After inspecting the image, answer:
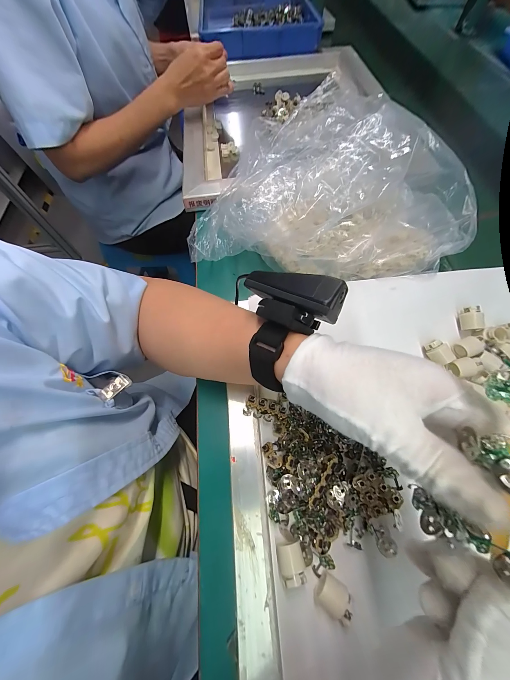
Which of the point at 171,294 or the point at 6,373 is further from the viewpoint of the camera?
the point at 171,294

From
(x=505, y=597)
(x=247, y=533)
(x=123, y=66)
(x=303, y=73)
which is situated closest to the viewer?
(x=505, y=597)

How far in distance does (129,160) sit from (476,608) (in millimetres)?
758

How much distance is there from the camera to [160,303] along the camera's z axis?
0.837 ft

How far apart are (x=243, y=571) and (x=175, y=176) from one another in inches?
30.34

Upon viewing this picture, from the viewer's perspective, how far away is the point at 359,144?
279 millimetres

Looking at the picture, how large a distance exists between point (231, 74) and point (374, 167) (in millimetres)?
608

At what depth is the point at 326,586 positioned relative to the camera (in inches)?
7.45

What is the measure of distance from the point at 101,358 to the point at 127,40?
606 millimetres

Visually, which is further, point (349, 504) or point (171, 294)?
point (171, 294)

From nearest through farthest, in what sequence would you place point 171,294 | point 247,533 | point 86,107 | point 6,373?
point 6,373 < point 247,533 < point 171,294 < point 86,107

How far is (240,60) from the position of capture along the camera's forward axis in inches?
23.51

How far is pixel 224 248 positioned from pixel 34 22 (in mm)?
388

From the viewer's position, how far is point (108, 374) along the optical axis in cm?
23.5

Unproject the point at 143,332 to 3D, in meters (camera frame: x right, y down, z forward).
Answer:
(-0.116, -0.008, 0.252)

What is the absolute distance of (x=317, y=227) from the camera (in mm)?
275

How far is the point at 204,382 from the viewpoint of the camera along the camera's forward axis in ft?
0.932

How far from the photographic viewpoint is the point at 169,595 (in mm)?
226

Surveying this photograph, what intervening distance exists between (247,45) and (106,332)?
78.6cm

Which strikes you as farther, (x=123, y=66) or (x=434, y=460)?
(x=123, y=66)

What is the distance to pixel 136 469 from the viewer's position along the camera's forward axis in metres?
0.203

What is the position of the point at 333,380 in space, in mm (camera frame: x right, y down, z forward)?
(45, 23, 138)

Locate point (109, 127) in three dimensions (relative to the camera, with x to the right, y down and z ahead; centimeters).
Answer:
(-25.2, -36.8, 42.1)
